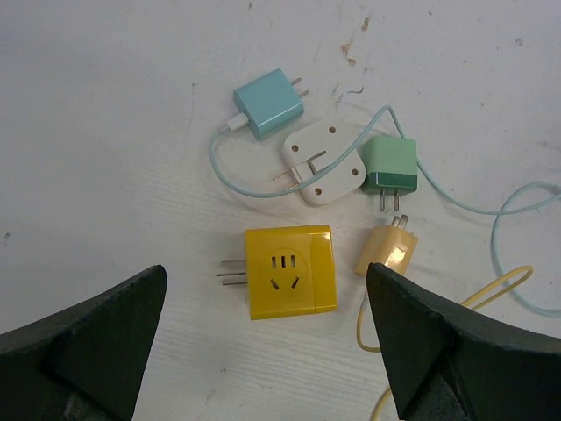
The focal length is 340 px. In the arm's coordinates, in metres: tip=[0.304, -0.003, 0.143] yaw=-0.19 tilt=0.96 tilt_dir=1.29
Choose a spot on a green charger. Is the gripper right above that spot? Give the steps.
Green charger: at (388, 157)
Going straight down, the gripper lands at: (257, 264)
Gap right in the picture ~ 0.108 m
Gap up in the picture ~ 0.085 m
Picture right, in the arm's axes = (cos(yaw), sin(yaw)) = (cos(-0.19), sin(-0.19)) = (0.982, -0.189)
Picture up, in the arm's axes = (-sin(yaw), cos(yaw)) = (0.189, 0.982)
Move = gap right * picture right + gap up * picture up = 0.108 * (0.982, -0.189) + 0.085 * (0.189, 0.982) = (0.122, 0.063) m
Goal = tip + move = (0.304, -0.003) + (0.122, 0.063) = (0.426, 0.060) m
Distance to move = sqrt(0.122**2 + 0.063**2) = 0.137 m
Lined up (within 0.02 m)? 0.137 >= 0.02, so no
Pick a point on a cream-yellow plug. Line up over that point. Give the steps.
Cream-yellow plug: at (390, 246)
Going straight down, the gripper lands at: (257, 264)
Gap right in the picture ~ 0.100 m
Gap up in the picture ~ 0.012 m
Picture right, in the arm's axes = (cos(yaw), sin(yaw)) = (cos(-0.19), sin(-0.19)) = (0.982, -0.189)
Picture up, in the arm's axes = (-sin(yaw), cos(yaw)) = (0.189, 0.982)
Move = gap right * picture right + gap up * picture up = 0.100 * (0.982, -0.189) + 0.012 * (0.189, 0.982) = (0.100, -0.007) m
Goal = tip + move = (0.304, -0.003) + (0.100, -0.007) = (0.404, -0.010) m
Distance to move = sqrt(0.100**2 + (-0.007)**2) = 0.100 m
Lined up to begin with (within 0.02 m)? 0.100 >= 0.02, so no
